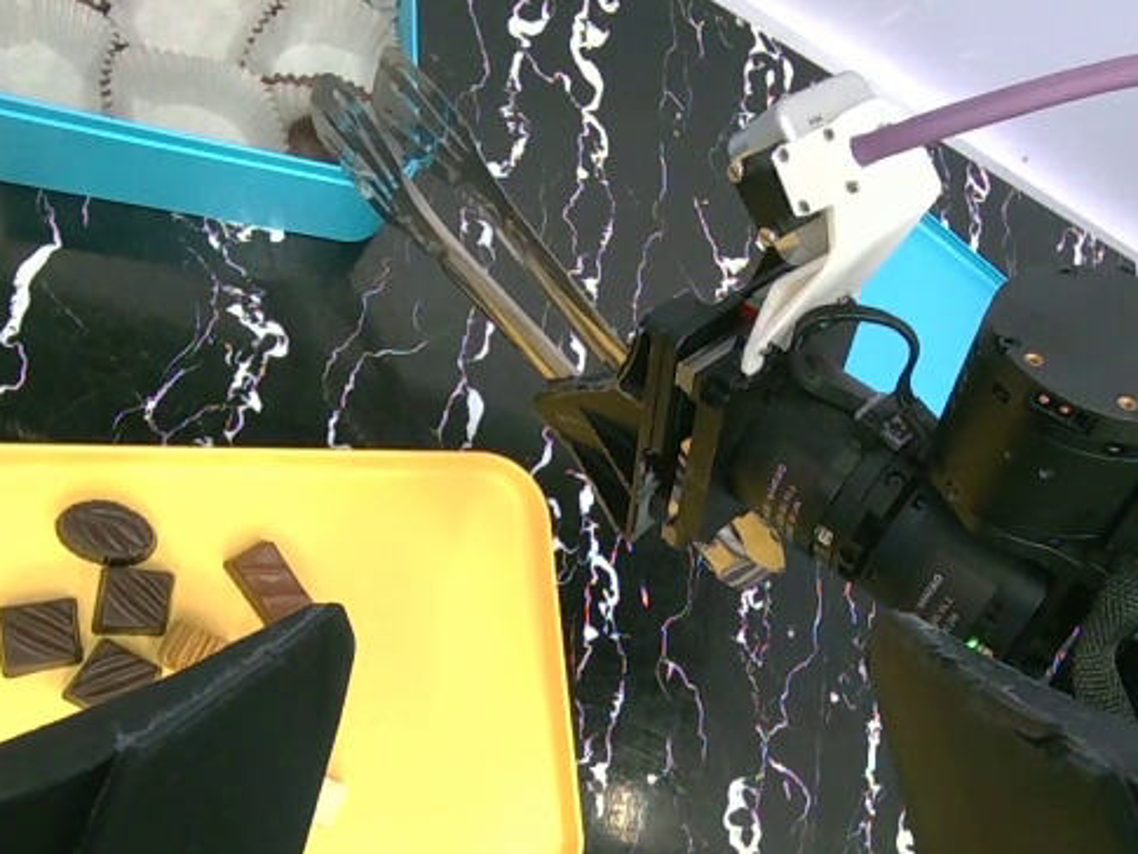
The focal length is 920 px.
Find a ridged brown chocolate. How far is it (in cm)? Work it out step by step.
Position in the image: (134, 597)
Edge pixels: (132, 568), (132, 634)
Size in the image = 634 - 568 = 66 px
True size ~ 2.6 cm
Distance from the camera = focal length * true size / size in the image = 920 * 2.6 / 66 = 36.2 cm
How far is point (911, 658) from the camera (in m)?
0.131
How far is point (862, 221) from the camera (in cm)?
24.3
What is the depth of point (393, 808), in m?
0.405
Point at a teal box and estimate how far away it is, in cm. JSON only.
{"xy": [10, 139], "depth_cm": 34.9}
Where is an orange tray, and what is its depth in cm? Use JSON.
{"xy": [454, 843], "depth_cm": 41.5}
